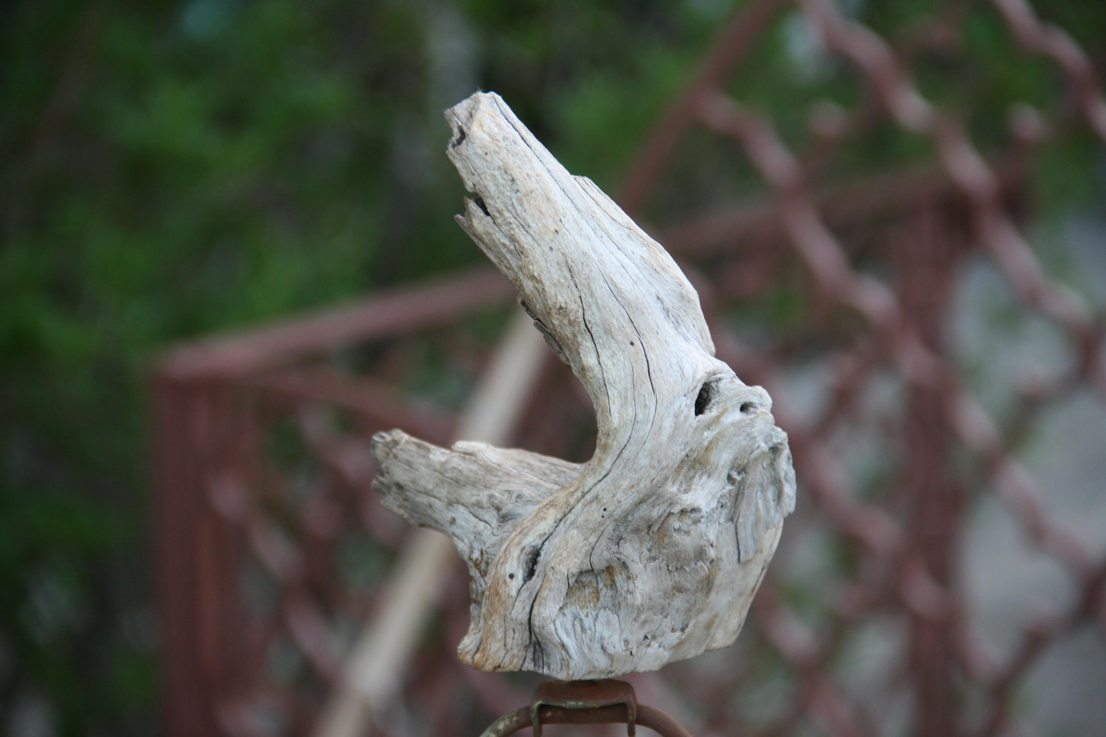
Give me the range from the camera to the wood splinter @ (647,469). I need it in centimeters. 46.1 centimeters
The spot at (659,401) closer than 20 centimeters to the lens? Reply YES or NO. NO
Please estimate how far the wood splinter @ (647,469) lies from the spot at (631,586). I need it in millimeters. 38 millimeters
